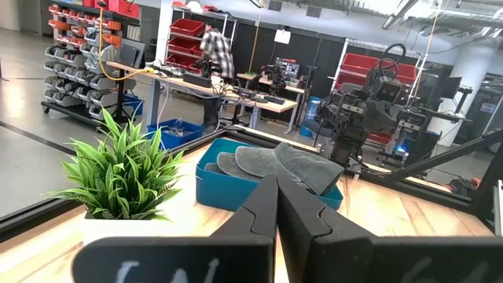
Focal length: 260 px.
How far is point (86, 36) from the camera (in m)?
2.595
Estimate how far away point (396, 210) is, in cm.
61.6
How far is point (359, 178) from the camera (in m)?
0.772
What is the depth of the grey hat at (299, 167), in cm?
49.0
